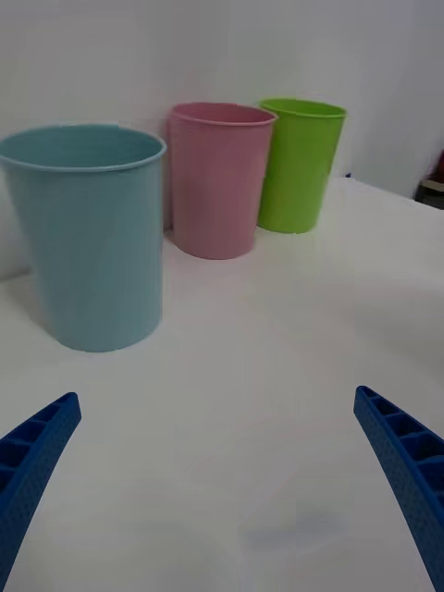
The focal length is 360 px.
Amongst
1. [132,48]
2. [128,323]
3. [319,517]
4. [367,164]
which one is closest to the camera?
[319,517]

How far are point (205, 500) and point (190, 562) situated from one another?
4.7 cm

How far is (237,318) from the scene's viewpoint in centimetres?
51.0

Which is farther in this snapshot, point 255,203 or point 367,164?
point 367,164

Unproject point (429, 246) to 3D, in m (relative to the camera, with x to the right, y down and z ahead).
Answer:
(0.429, -0.106, 0.741)

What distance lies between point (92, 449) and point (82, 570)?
0.324 ft

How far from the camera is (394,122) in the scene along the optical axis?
111.2 centimetres

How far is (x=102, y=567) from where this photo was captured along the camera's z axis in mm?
264

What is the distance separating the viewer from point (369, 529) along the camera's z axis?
0.980 ft

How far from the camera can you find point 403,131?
1.180 metres

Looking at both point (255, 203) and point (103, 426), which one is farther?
point (255, 203)

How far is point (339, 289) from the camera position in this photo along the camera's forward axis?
1.920 ft

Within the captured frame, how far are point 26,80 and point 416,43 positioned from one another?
1.016 meters

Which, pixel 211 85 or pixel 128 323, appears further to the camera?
pixel 211 85

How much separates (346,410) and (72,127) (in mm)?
444

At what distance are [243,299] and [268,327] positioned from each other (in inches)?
2.75

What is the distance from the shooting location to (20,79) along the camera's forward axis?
0.438 meters

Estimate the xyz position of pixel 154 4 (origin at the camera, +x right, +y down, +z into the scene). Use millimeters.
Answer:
(-91, -403, 494)

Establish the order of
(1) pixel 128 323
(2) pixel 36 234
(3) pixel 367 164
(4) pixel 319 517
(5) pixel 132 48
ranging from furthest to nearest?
(3) pixel 367 164 → (5) pixel 132 48 → (1) pixel 128 323 → (2) pixel 36 234 → (4) pixel 319 517

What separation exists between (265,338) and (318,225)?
0.394 m

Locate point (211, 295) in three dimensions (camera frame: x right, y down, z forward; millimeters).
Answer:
(-14, -4, 552)

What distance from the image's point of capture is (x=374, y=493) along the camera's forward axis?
0.323m

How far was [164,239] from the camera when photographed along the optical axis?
2.240ft
